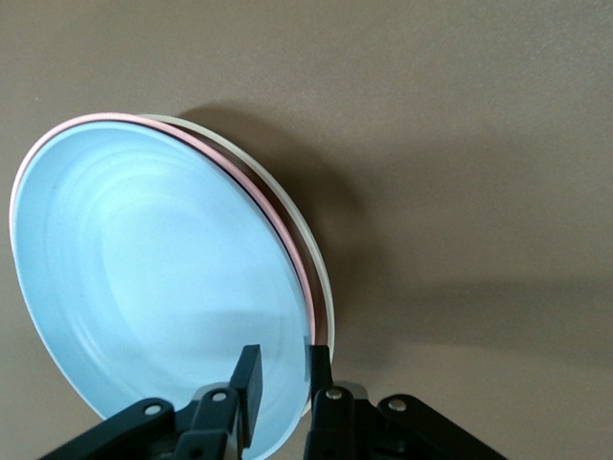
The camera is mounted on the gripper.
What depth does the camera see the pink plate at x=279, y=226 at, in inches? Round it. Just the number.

6

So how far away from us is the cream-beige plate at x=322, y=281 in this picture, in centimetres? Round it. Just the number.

17

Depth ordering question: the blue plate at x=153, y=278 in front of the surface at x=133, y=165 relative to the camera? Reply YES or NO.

NO

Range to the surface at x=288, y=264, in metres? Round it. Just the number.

0.15

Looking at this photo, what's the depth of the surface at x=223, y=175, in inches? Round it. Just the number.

6

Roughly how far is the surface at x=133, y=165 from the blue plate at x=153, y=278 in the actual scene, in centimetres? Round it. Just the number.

7

